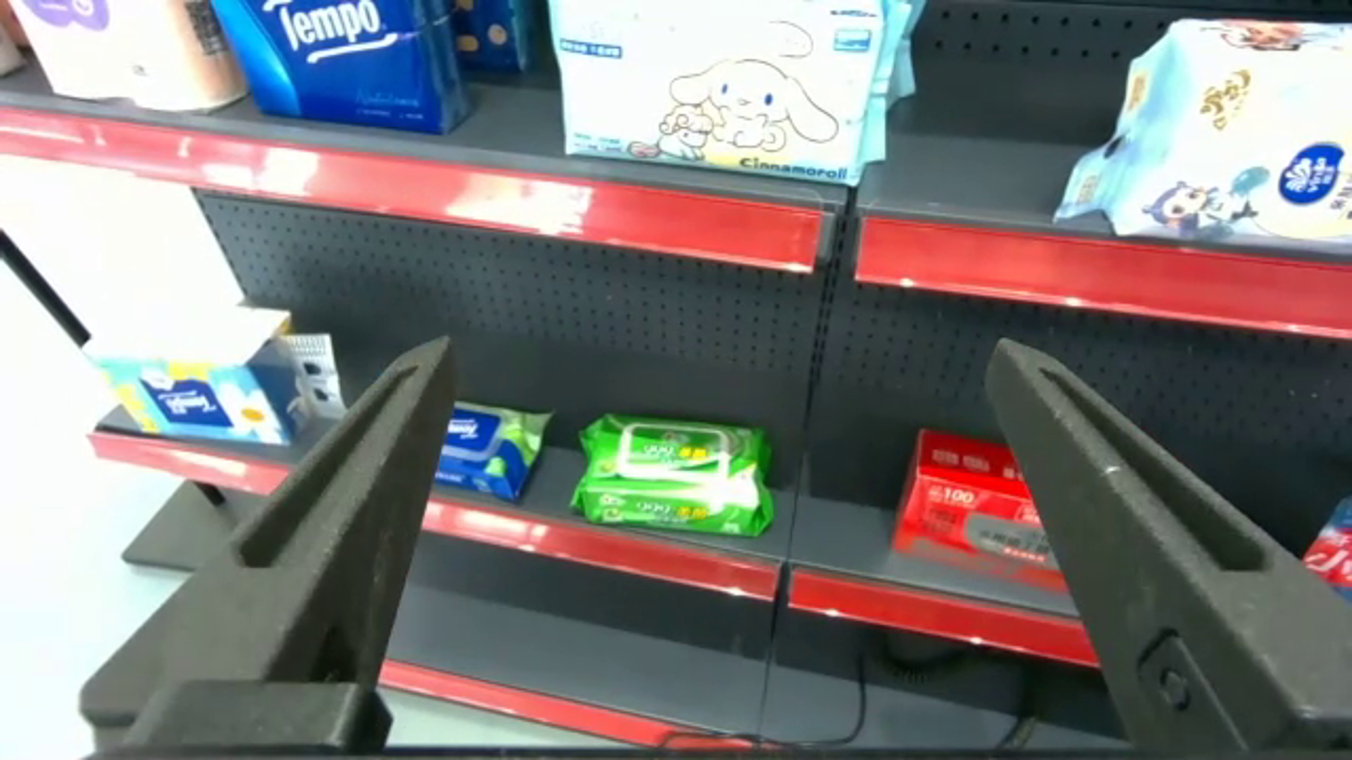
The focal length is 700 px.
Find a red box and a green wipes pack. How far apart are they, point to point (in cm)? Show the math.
Red box: pixel (968, 524), depth ≈ 67.5 cm
Green wipes pack: pixel (672, 476), depth ≈ 70.5 cm
Gap in the image plane ≈ 28.8 cm
Depth gap = 70.5 - 67.5 = 3.0 cm
Distance = √(gap in the image plane² + depth gap²) = √(28.8² + 3.0²) = 29.0 cm
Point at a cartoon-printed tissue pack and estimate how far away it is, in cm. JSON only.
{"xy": [710, 83], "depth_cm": 43.2}
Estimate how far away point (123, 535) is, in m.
1.200
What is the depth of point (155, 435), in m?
0.800
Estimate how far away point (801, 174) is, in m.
0.459
